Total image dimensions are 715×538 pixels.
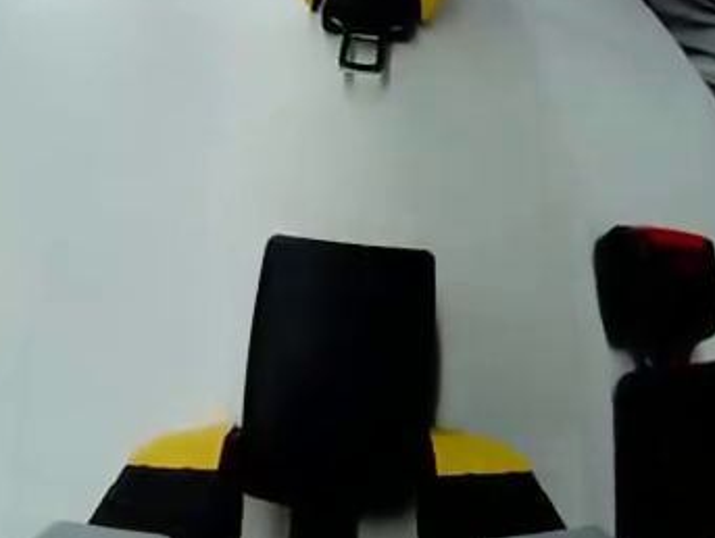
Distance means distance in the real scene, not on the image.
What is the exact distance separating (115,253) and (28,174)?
0.073 meters

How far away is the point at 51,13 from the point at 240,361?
0.944 feet

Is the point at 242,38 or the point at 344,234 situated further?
the point at 242,38

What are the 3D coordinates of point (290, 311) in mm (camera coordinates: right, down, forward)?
(-17, 11, 110)

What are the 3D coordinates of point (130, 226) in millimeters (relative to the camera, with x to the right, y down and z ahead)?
(-87, -15, 153)

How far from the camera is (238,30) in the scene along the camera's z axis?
0.680 ft

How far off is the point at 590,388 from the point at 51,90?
289 millimetres

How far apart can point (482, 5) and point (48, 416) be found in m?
0.309

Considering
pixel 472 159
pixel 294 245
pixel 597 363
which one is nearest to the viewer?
pixel 294 245

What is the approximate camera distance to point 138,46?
199 millimetres

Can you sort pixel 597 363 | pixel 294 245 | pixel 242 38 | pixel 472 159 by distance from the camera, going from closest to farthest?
pixel 294 245 → pixel 597 363 → pixel 472 159 → pixel 242 38

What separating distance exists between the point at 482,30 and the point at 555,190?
0.373 ft

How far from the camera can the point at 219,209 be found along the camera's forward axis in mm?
159

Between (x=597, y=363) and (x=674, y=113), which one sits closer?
(x=597, y=363)

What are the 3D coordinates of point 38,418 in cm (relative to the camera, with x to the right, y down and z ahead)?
(-10.9, 5.7, 11.9)

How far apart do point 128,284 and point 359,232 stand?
86mm

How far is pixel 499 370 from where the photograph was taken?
0.463 feet

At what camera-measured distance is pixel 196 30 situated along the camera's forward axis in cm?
20.7

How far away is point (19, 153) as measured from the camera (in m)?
0.164

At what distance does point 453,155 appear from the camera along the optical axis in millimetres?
178

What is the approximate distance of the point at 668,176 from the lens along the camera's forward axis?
185 mm

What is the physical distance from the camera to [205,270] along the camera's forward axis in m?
0.148

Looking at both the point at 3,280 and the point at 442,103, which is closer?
the point at 3,280
